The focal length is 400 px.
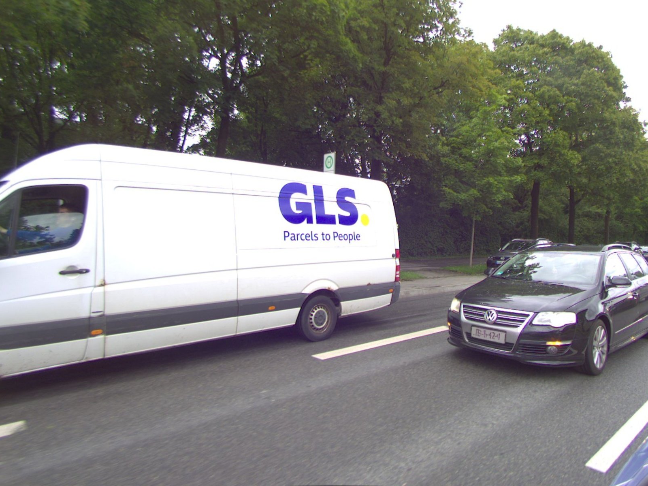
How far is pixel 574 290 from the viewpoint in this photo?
185 inches

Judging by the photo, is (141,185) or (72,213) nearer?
(72,213)

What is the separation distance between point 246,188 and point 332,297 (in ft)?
6.87

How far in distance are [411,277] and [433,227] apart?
12491 mm

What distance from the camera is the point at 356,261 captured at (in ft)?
21.7

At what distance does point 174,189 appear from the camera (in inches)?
193

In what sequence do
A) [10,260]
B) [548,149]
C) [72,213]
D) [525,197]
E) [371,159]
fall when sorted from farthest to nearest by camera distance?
1. [525,197]
2. [548,149]
3. [371,159]
4. [72,213]
5. [10,260]

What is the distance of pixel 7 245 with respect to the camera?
3.91 meters

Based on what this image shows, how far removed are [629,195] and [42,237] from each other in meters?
36.5

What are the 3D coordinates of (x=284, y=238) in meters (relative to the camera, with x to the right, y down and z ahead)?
(-0.56, -0.06, 5.78)

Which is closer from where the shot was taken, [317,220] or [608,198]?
[317,220]

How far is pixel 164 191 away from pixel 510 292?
4300 mm

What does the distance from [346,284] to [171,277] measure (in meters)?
2.76

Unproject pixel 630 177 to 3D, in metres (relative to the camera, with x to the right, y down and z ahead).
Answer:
(19.64, -4.00, 25.04)

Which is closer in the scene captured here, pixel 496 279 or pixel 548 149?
pixel 496 279

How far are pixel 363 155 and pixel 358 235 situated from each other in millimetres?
10886

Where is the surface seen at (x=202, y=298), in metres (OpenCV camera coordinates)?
(-1.48, 0.65, 4.98)

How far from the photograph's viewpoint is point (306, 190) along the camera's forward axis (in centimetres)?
612

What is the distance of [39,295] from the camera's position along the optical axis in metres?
3.98

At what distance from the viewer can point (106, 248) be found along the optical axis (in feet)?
14.3

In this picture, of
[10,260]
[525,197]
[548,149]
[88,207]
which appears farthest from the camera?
[525,197]

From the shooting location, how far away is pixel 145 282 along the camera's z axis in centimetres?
460

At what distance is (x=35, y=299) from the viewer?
396cm
